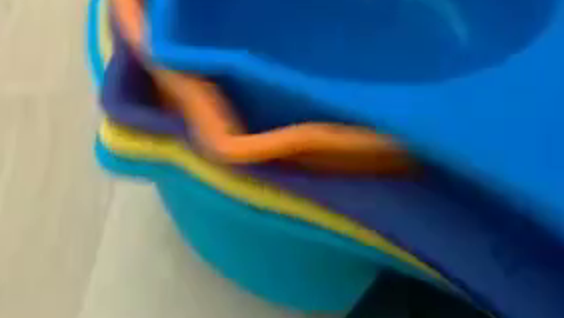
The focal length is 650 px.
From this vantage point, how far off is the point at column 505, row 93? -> Roughly 8.6 centimetres
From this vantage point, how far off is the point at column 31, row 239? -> Roughly 15.2 centimetres
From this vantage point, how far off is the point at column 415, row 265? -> Roughly 8.9 centimetres
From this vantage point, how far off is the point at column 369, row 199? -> Roughly 8.7 centimetres
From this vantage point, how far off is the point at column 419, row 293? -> Roughly 9.3 centimetres
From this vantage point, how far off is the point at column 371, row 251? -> Roughly 9.2 centimetres
